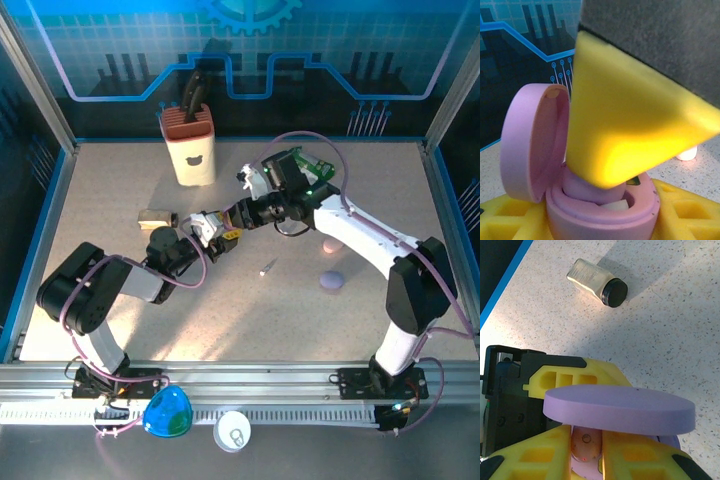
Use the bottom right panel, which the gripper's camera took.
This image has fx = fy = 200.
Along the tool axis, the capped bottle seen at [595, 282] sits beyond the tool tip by 25.4 cm.
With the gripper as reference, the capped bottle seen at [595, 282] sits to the right.
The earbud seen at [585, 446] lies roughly 0.7 cm from the fingertips.
